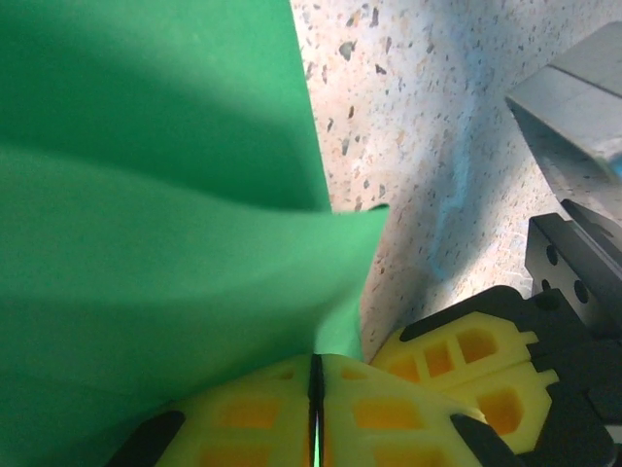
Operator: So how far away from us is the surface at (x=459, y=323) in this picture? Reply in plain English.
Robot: The surface at (x=459, y=323) is at a depth of 114 mm.
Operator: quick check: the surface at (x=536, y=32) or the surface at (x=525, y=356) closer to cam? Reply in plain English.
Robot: Between the surface at (x=536, y=32) and the surface at (x=525, y=356), the one more in the foreground is the surface at (x=525, y=356).
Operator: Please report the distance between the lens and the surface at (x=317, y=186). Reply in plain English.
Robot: From the viewpoint of this photo, the surface at (x=317, y=186) is 75 mm away.
